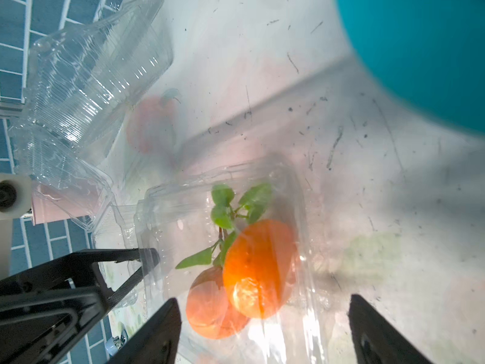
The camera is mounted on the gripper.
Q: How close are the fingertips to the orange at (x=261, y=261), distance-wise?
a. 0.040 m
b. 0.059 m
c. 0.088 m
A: a
